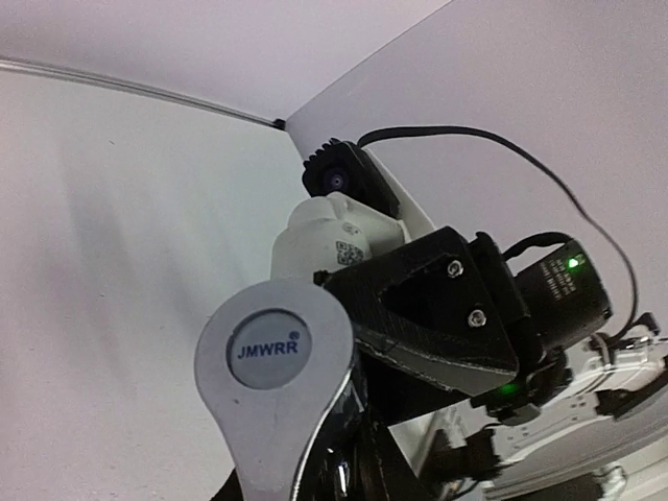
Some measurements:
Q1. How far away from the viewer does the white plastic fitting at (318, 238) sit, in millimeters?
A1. 115 millimeters

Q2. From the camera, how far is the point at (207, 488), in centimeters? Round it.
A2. 25 centimeters

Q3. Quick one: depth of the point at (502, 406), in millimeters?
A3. 214 millimeters

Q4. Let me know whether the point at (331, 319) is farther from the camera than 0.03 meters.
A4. Yes

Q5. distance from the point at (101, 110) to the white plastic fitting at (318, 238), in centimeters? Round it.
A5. 42 centimeters

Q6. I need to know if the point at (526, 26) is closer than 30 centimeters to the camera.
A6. No

